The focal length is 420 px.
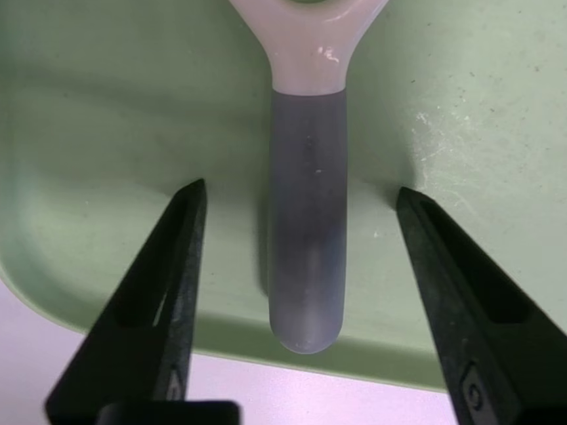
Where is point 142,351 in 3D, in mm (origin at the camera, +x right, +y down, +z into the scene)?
(-25, 25, 75)

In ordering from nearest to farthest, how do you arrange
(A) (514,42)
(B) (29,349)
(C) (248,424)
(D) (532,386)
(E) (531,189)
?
(D) (532,386)
(A) (514,42)
(E) (531,189)
(B) (29,349)
(C) (248,424)

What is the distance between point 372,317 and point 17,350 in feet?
0.44

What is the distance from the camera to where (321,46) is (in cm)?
9.0

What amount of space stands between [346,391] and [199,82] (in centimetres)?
14.2

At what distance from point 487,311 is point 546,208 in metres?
0.06

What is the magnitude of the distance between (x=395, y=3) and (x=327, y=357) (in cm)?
12.0

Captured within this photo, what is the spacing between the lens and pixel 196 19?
0.10 m

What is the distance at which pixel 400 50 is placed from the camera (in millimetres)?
102

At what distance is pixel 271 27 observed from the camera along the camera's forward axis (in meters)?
0.09

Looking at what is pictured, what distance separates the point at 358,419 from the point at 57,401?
16.0 centimetres

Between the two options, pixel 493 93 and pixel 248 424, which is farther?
pixel 248 424

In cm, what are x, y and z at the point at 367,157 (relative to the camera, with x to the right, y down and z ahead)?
(2.3, -1.5, 11.8)

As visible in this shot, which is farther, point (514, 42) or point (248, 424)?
point (248, 424)

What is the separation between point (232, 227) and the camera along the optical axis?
0.13 metres

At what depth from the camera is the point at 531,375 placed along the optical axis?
0.07 metres

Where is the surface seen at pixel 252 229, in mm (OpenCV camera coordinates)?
(-9, 5, 130)

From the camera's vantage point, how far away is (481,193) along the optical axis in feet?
0.42

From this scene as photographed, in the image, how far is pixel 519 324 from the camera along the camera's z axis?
8.3 centimetres

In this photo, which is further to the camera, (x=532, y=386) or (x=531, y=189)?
(x=531, y=189)

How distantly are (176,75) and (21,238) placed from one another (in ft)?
0.24

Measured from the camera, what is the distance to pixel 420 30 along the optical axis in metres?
0.10

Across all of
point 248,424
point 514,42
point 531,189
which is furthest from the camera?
point 248,424
